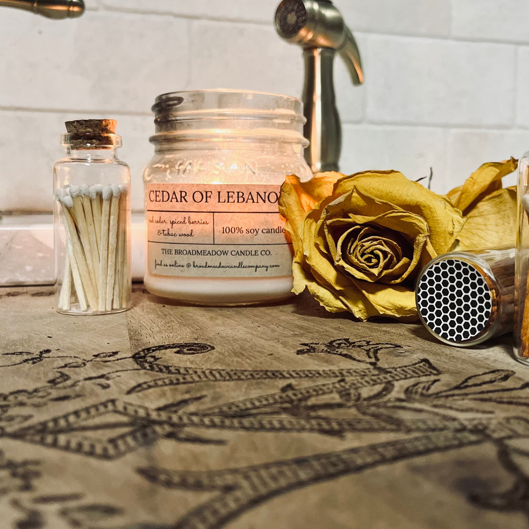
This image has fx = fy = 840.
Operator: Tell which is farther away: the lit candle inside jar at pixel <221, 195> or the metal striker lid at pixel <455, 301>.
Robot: the lit candle inside jar
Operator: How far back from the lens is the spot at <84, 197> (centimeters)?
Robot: 30 centimetres
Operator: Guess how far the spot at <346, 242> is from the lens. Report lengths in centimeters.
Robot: 29 centimetres
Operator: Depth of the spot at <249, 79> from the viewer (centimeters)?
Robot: 46 centimetres
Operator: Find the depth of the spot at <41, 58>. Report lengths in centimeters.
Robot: 43 centimetres
